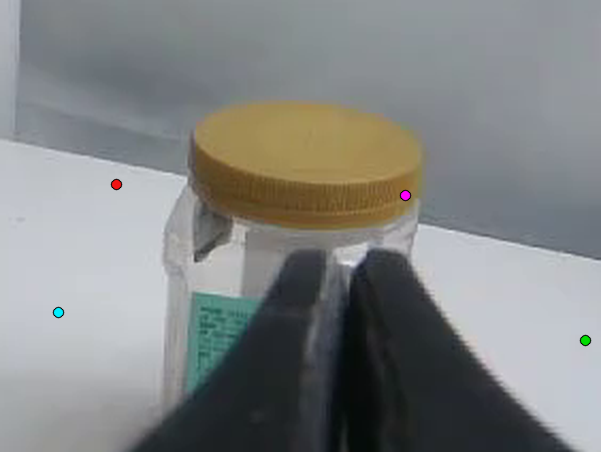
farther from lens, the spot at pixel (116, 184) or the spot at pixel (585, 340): The spot at pixel (116, 184)
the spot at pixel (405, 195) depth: 41.1 centimetres
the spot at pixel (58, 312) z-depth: 60.1 centimetres
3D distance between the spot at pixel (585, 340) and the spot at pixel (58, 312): 30.4 centimetres
